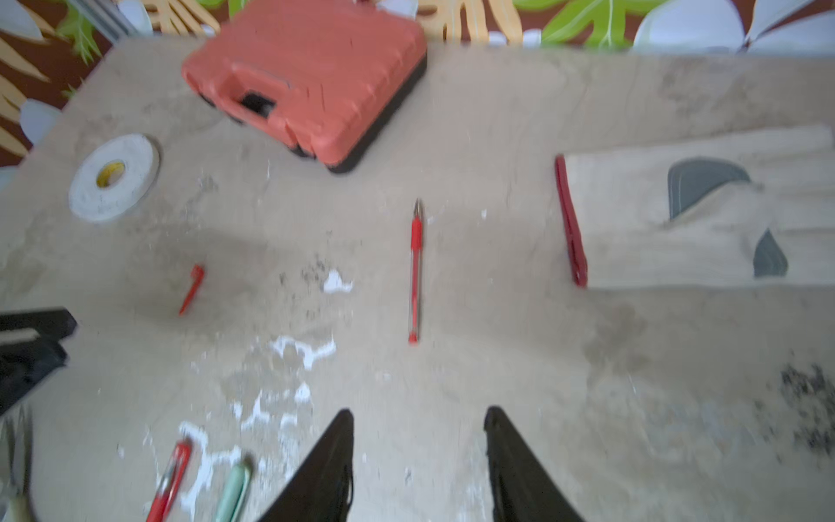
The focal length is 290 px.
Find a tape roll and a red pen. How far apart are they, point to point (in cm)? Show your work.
Tape roll: pixel (117, 172), depth ≈ 39.2 cm
Red pen: pixel (419, 211), depth ≈ 30.7 cm
Difference in the image plane ≈ 40.6 cm
Depth difference = 39.2 - 30.7 = 8.5 cm
Distance = √(difference in the image plane² + depth difference²) = √(40.6² + 8.5²) = 41.5 cm
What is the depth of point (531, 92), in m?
0.342
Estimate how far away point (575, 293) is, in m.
0.256
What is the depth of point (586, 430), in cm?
22.2
